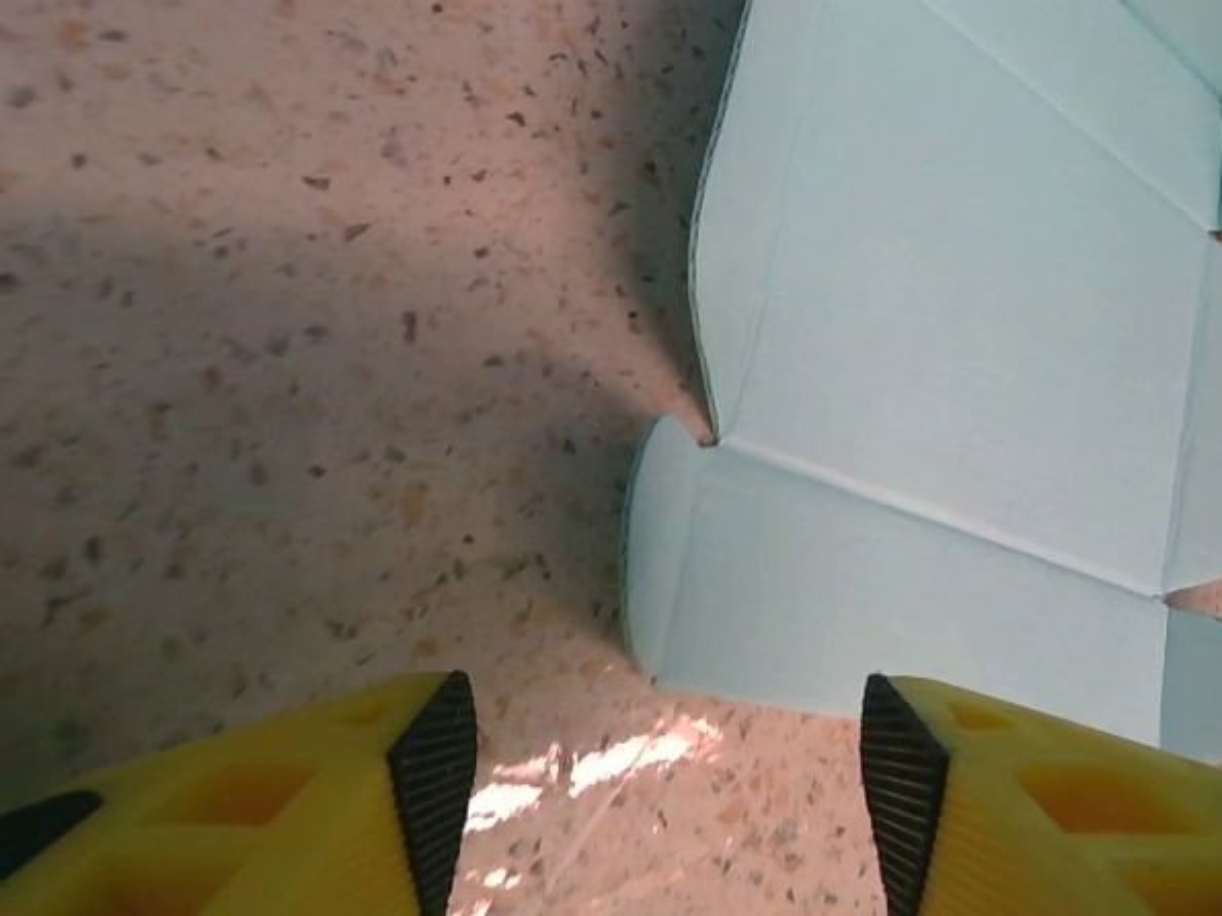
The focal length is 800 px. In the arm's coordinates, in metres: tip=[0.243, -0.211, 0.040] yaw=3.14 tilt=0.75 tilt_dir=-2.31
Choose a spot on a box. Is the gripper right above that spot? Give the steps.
Box: pixel (966, 341)
Spot straight below the gripper: (558, 661)
Error right in the picture ≈ 0.091 m
Error up in the picture ≈ 0.056 m
Picture right, in the arm's axes = (cos(yaw), sin(yaw)) = (cos(3.14), sin(3.14)) = (-1.000, 0.002)
Picture up, in the arm's axes = (-sin(yaw), cos(yaw)) = (-0.002, -1.000)
Move = error right × picture right + error up × picture up = 0.091 × (-1.000, 0.002) + 0.056 × (-0.002, -1.000) = (-0.091, -0.056) m
Target = tip + move = (0.243, -0.211) + (-0.091, -0.056) = (0.152, -0.267) m
Distance to move = √((-0.091)² + (-0.056)²) = 0.107 m
Lined up (within 0.02 m)? 0.107 ≥ 0.02, so no
